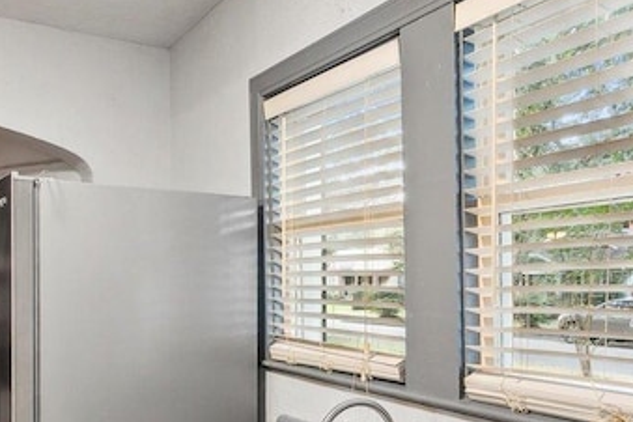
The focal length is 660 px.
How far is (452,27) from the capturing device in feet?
5.46

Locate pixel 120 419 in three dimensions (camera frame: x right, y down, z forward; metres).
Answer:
(-0.62, 0.66, 2.00)

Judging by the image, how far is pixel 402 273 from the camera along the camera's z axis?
1818 mm

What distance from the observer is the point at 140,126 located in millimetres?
3142

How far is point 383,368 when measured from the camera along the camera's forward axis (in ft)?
5.93

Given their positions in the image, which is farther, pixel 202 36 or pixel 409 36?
pixel 202 36

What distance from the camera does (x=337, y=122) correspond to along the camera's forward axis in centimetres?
212

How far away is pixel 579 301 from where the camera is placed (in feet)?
4.48

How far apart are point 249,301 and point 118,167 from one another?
3.64 ft

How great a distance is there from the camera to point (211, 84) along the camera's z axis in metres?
2.84

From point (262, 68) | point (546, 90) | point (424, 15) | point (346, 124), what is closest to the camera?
point (546, 90)

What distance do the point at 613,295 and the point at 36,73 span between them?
2.51 m

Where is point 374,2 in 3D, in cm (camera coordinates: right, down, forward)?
(16, -58, 195)

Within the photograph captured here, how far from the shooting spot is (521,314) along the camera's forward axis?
59.1 inches

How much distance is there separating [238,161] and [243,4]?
595 mm

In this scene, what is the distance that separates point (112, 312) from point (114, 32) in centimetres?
152

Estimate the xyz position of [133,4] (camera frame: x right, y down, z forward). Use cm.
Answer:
(-75, -83, 276)

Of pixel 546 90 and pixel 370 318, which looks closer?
pixel 546 90

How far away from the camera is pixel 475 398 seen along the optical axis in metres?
1.54

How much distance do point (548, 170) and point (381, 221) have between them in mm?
548

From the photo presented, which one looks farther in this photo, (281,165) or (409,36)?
(281,165)

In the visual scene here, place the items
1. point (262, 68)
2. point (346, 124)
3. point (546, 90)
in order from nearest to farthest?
point (546, 90) → point (346, 124) → point (262, 68)

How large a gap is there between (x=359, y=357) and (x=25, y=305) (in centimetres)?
100
